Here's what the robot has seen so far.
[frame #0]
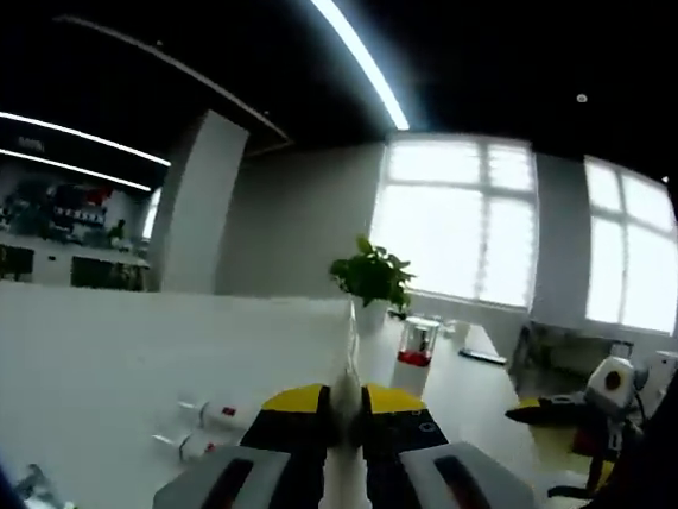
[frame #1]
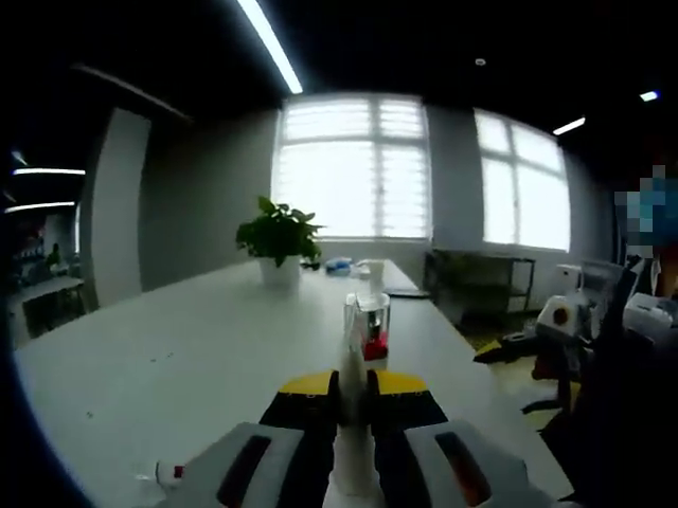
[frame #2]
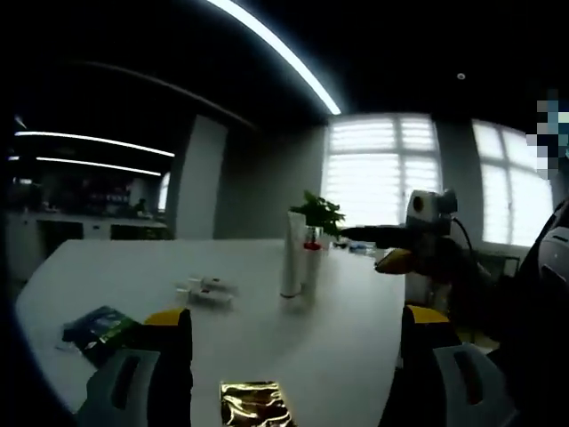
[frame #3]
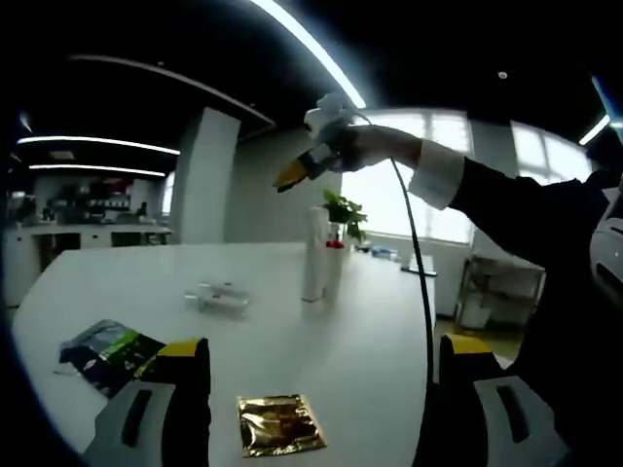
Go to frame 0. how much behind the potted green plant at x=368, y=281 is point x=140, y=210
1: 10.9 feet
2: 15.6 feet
1
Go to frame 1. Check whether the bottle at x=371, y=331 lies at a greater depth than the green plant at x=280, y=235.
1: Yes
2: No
2
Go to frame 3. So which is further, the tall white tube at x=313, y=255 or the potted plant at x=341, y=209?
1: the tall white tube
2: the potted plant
2
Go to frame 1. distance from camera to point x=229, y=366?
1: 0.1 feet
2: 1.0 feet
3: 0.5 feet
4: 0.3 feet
2
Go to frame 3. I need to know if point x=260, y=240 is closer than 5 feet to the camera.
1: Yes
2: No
2
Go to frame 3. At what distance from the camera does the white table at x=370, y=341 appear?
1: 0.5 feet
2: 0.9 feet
2
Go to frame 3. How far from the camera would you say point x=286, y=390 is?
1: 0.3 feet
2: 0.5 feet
2
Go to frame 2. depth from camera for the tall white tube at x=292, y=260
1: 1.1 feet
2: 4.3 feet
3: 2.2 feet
1
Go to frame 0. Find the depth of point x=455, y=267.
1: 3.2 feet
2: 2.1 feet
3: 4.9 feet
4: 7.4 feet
4
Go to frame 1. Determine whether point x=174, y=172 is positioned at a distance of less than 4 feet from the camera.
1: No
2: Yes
1
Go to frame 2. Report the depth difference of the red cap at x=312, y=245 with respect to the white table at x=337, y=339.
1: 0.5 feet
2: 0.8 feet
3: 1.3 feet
1
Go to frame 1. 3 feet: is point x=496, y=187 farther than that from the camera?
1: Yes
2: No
1
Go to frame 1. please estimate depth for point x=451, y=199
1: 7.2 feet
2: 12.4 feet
1
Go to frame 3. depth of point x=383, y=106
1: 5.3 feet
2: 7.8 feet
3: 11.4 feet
2
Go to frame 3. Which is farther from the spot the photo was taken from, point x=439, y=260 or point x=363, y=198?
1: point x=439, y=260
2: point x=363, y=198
2
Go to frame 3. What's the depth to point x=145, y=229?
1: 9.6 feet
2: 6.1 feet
2
